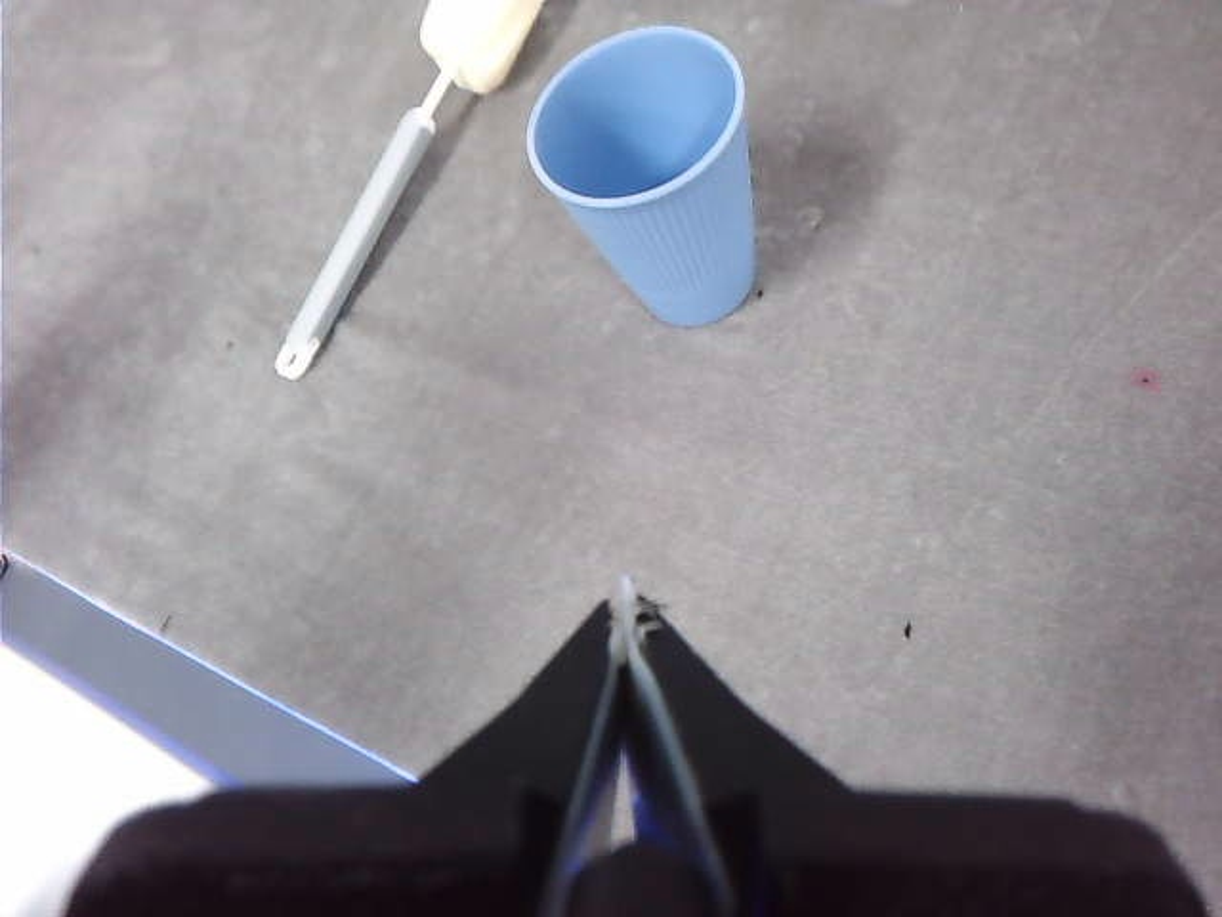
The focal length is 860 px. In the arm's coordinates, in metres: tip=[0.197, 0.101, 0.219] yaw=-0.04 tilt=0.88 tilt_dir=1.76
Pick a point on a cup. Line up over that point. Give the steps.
Cup: at (638, 125)
Spot straight below the gripper: (776, 785)
Error right in the picture ≈ -0.030 m
Error up in the picture ≈ 0.254 m
Picture right, in the arm's axes = (cos(yaw), sin(yaw)) = (cos(-0.04), sin(-0.04)) = (0.999, -0.040)
Picture up, in the arm's axes = (-sin(yaw), cos(yaw)) = (0.040, 0.999)
Move = error right × picture right + error up × picture up = -0.030 × (0.999, -0.040) + 0.254 × (0.040, 0.999) = (-0.020, 0.255) m
Target = tip + move = (0.197, 0.101) + (-0.020, 0.255) = (0.177, 0.356) m
Length of the move = √((-0.020)² + 0.255²) = 0.256 m
Already lined up (within 0.02 m)? 0.256 ≥ 0.02, so no
